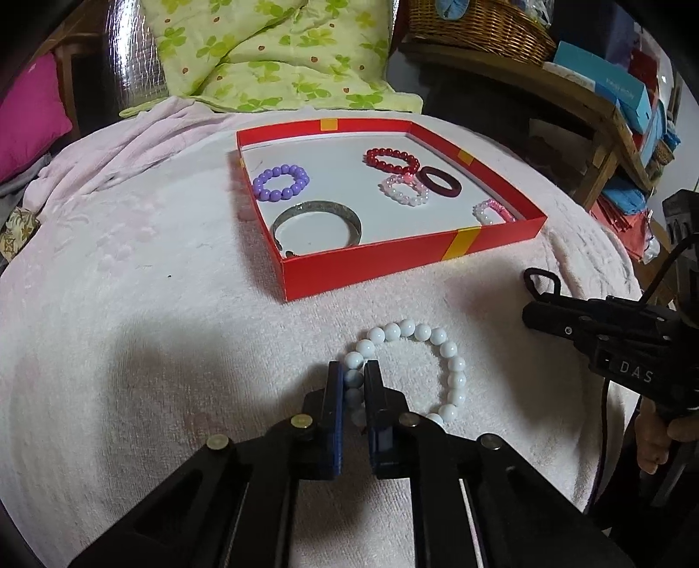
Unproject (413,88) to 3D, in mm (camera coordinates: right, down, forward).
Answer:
(259, -861, 818)

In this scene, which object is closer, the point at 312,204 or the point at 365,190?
the point at 312,204

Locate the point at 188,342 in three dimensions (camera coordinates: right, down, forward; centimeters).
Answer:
(-8.9, 2.4, 12.8)

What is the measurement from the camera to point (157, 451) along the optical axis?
88 millimetres

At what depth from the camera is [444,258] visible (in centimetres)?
18.2

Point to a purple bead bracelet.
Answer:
(280, 182)

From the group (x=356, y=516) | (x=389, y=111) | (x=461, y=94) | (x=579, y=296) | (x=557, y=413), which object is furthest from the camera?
(x=461, y=94)

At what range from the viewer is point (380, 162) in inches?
9.92

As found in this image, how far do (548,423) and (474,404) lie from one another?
0.185ft

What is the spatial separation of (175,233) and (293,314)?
136mm

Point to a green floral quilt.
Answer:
(271, 57)

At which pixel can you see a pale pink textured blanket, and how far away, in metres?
(153, 315), 0.135 metres

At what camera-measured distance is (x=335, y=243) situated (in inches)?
7.01

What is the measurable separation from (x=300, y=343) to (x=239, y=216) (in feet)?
0.428

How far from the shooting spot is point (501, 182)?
25.1 cm

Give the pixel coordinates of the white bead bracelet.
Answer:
[441,344]

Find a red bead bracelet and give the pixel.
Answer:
[392,160]

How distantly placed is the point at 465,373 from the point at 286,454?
0.107 meters

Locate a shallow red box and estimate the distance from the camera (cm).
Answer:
(393,261), 16.0 cm

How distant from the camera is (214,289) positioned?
0.153 m

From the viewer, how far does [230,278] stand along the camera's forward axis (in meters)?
0.161

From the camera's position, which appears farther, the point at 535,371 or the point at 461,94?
the point at 461,94

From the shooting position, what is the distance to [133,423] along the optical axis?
9.3cm
